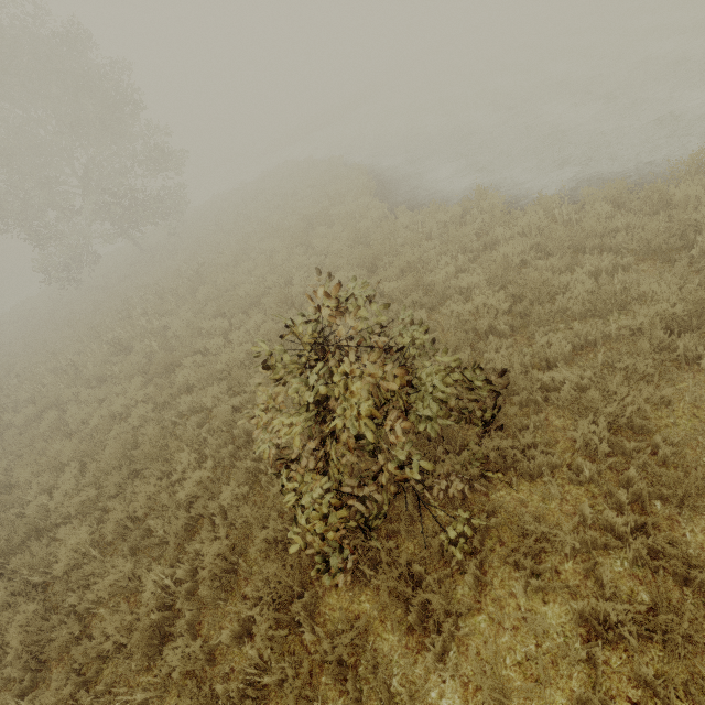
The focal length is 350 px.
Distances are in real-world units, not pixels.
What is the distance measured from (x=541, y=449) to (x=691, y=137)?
948cm

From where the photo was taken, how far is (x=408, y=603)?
3531mm

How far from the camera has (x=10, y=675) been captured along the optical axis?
4676 mm

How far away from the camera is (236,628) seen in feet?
12.9

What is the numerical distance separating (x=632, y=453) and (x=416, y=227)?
7.71 metres

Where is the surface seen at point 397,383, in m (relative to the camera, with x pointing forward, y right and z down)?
(2.99, 0.38, 0.27)

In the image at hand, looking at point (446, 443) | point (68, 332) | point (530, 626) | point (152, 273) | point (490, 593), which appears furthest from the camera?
point (152, 273)

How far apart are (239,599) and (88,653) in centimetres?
225

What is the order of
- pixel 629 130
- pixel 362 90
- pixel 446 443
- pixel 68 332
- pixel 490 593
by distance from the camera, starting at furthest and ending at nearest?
pixel 362 90 → pixel 68 332 → pixel 629 130 → pixel 446 443 → pixel 490 593

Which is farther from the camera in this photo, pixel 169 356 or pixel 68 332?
pixel 68 332

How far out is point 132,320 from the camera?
12891 mm

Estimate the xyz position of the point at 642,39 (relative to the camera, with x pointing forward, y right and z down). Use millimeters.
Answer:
(16484, 13574, -14656)

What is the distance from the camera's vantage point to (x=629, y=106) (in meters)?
11.2

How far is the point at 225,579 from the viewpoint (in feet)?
14.9

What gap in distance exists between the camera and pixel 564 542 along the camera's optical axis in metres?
3.32

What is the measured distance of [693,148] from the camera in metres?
7.89

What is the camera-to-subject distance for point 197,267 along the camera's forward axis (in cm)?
1580

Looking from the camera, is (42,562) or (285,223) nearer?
(42,562)

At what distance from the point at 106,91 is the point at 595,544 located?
25601 mm

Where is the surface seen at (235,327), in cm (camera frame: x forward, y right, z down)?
(967, -322, -68)
